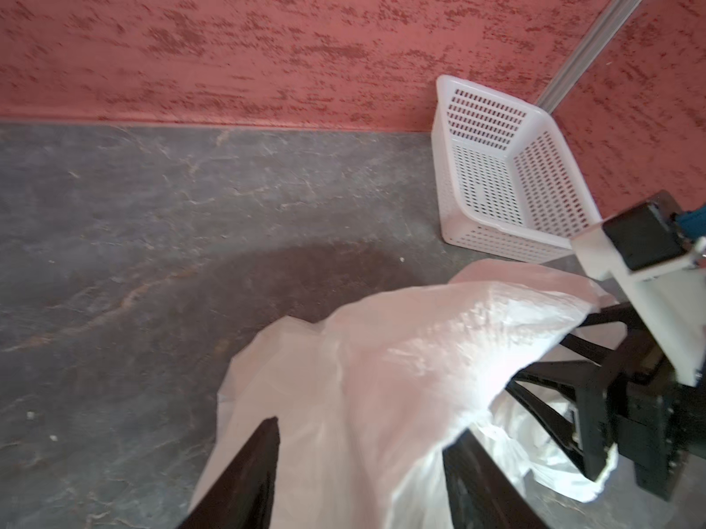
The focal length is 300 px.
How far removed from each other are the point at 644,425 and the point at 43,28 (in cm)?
66.4

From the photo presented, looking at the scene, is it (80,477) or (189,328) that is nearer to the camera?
(80,477)

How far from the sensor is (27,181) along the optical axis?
373 mm

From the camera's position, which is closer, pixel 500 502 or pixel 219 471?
pixel 500 502

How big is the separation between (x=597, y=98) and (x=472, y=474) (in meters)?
0.840

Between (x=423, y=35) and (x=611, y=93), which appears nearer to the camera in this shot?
(x=423, y=35)

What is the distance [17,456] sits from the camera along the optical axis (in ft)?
0.838

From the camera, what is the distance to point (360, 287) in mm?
418

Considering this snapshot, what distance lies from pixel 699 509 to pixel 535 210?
462 millimetres

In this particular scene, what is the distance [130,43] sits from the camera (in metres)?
0.400

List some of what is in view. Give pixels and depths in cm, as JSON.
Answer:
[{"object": "empty white perforated basket", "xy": [513, 182], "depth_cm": 63.4}]

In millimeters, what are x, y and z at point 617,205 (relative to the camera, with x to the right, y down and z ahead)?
(567, -118, 617)

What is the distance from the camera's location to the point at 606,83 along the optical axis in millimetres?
605

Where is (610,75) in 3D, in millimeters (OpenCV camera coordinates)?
(534, -367, 597)

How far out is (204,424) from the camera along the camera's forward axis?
0.297 m

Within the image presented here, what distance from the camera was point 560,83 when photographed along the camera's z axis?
0.668 meters

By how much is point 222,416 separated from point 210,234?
21.5 cm

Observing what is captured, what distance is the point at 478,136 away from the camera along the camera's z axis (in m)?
0.643
